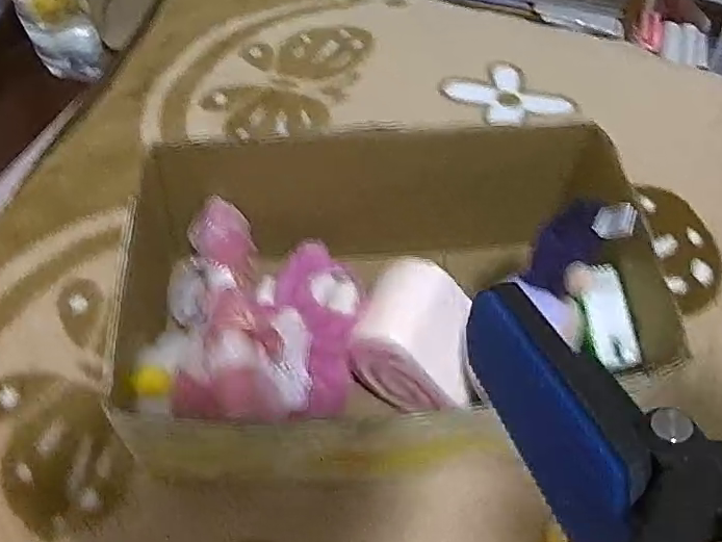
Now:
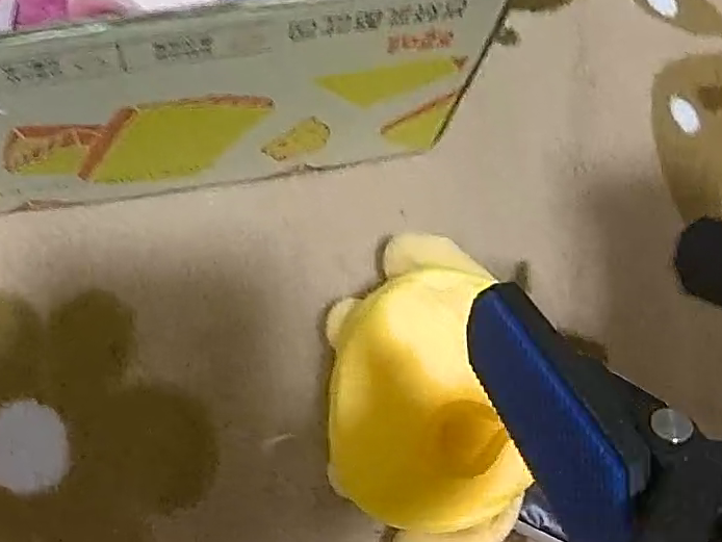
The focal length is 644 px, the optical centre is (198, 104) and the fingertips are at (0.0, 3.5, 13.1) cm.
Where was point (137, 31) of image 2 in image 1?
[440, 417]
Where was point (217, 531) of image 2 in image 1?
out of view
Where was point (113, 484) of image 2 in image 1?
out of view
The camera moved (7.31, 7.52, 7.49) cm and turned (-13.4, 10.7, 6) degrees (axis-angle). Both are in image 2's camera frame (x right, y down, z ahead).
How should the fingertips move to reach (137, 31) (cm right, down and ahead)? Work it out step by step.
Match in image 1: (440, 417)
Lens distortion: too large to triangulate
Estimated depth ≈ 16.5 cm
Right of the camera = (x - centre x) * depth / focal length = (137 - 198) * 16.5 / 644 = -1.6 cm
Down from the camera = (y - centre y) * depth / focal length = (31 - 104) * 16.5 / 644 = -1.9 cm
Offset = (right, down, depth) - fingertips = (-1.6, -1.9, 16.5) - (0.0, 3.5, 13.1) = (-1.6, -5.4, 3.4) cm
Between the fingers? no
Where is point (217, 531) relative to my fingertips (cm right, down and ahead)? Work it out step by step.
Match in image 1: out of view, so can't triangulate
Estimated depth ≈ 17.9 cm
Right of the camera ≈ 0.6 cm
Down from the camera ≈ 14.2 cm
Offset = (right, down, depth) - fingertips = (0.6, 14.2, 17.9) - (0.0, 3.5, 13.1) = (0.6, 10.7, 4.8) cm
Between the fingers? no
